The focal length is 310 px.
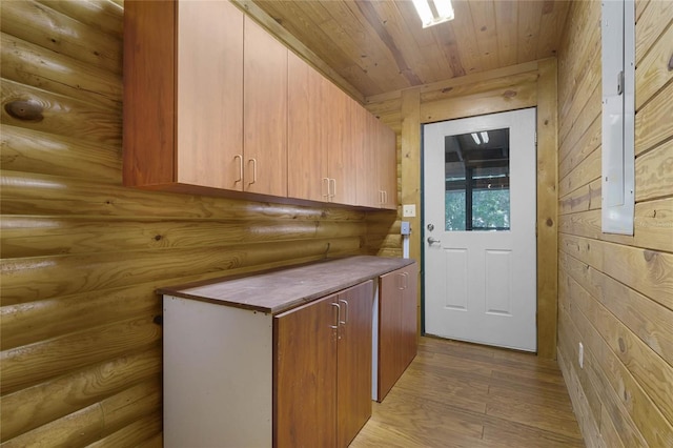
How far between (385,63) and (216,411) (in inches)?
107

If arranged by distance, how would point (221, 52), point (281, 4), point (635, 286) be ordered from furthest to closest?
point (281, 4) → point (221, 52) → point (635, 286)

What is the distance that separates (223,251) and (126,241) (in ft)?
1.68

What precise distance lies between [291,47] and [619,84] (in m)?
1.99

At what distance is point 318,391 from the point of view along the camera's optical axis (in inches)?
51.5

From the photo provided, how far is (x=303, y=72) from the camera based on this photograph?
5.82 ft

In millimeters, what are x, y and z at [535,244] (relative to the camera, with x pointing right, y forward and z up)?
(1687, 2646, -174)

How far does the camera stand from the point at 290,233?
7.42 feet

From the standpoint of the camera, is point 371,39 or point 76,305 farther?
point 371,39

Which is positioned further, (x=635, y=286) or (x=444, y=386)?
(x=444, y=386)

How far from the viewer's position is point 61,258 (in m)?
1.10

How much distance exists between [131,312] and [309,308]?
0.74 meters

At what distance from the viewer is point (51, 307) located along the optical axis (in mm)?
1068

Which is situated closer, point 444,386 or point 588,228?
point 588,228

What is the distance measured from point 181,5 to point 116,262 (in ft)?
3.29

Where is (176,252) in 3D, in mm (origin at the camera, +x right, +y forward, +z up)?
(-759, 1480, -137)

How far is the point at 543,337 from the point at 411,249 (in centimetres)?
129

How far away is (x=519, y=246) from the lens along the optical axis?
2701mm

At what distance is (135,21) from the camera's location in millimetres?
1220

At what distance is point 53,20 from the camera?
3.55ft

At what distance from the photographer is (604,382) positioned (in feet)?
4.29

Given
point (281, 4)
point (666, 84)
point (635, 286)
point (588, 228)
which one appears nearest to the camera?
point (666, 84)

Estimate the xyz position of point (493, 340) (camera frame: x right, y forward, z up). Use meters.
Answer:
(1.41, 2.80, -1.04)
